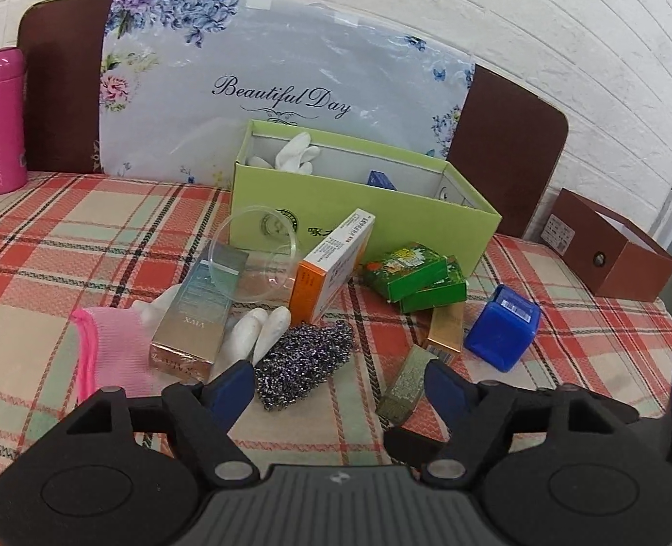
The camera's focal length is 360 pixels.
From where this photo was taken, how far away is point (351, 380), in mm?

About 255 millimeters.

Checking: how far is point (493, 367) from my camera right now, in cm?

About 30.5 centimeters.

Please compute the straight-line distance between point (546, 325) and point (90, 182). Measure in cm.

About 60.3 centimeters.

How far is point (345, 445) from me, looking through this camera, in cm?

About 21.0 centimeters.

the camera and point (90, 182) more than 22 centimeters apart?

Yes.

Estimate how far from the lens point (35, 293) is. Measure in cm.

About 22.4 centimeters.

